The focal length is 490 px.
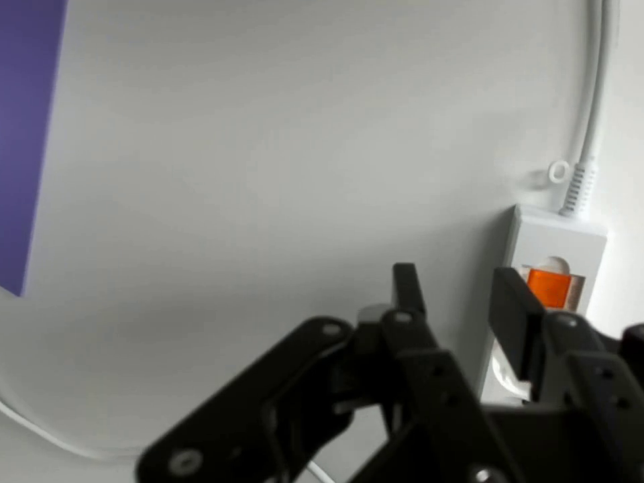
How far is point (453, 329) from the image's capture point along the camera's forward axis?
32.7 centimetres

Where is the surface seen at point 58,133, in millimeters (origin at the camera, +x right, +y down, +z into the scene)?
(-199, -82, 394)

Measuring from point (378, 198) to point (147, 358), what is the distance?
24.7 cm

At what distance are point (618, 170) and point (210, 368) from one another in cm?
32.8

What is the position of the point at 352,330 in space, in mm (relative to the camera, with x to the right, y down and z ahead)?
(8, 22, 121)

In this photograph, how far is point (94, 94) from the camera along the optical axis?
372mm

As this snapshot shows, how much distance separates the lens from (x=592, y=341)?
0.371ft

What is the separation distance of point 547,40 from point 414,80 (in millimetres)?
76

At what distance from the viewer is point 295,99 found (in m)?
0.322

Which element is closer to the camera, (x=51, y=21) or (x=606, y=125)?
(x=606, y=125)

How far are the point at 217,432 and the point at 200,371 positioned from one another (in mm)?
343

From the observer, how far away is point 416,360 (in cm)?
10.0

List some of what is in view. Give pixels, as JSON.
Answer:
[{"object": "orange switch", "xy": [547, 288]}]

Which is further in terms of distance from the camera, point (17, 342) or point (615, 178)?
point (17, 342)

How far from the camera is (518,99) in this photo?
275mm

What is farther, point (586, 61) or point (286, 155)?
point (286, 155)

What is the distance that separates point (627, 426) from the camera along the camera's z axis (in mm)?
77

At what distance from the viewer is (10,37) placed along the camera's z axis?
1.259ft
